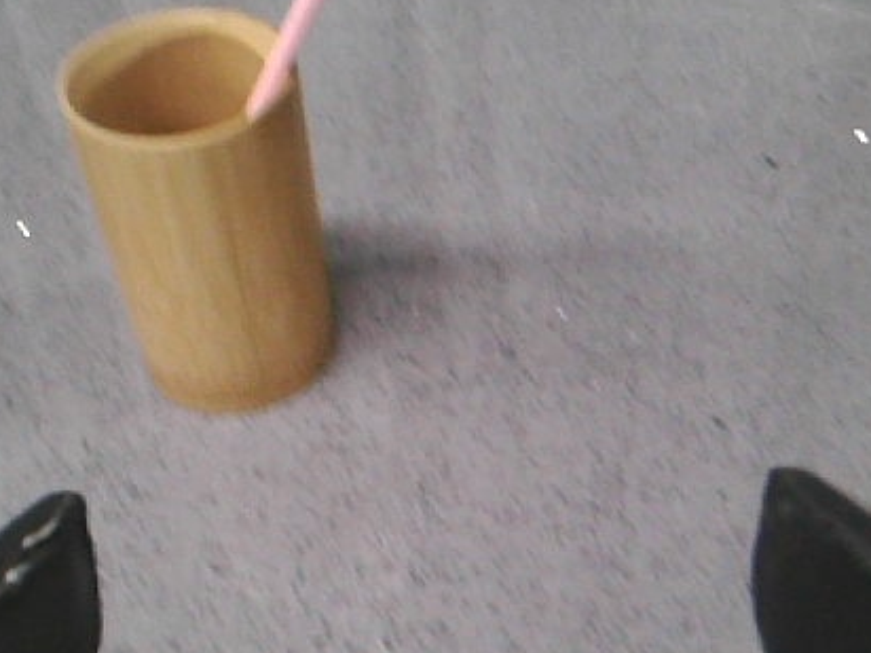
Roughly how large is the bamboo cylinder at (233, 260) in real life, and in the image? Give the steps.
True size ≈ 14.8 cm
Endpoints: (153, 14), (279, 398)
Apparent size = √((279 − 153)² + (398 − 14)²) = 404 px
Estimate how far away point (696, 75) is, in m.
0.57
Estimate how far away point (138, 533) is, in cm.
36.3
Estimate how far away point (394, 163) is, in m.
0.52
